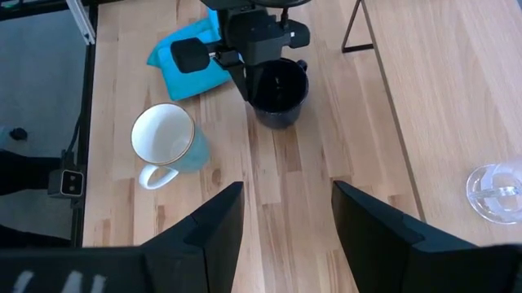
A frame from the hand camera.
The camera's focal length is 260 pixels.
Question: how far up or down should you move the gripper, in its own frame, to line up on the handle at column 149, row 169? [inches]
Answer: 4.5 in down.

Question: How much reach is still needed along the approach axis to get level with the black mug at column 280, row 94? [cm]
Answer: 34.1 cm.

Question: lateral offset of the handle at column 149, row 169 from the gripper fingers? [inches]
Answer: 7.2 in left.

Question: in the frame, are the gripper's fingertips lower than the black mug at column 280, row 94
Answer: Yes.

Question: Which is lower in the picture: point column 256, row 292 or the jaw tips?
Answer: Point column 256, row 292.

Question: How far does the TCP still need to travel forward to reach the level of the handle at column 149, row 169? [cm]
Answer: 25.7 cm.

